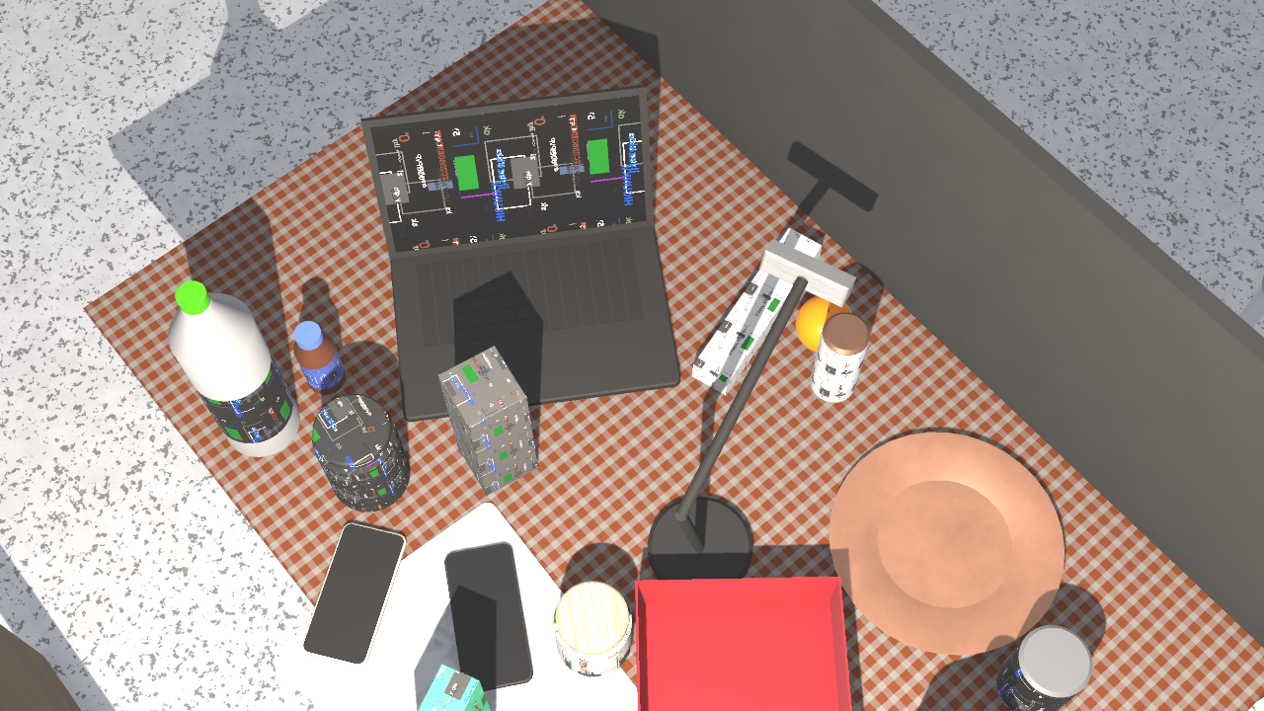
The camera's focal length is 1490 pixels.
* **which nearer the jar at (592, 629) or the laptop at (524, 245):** The jar.
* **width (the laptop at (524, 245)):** 0.3 m.
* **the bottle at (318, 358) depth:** 1.7 m.
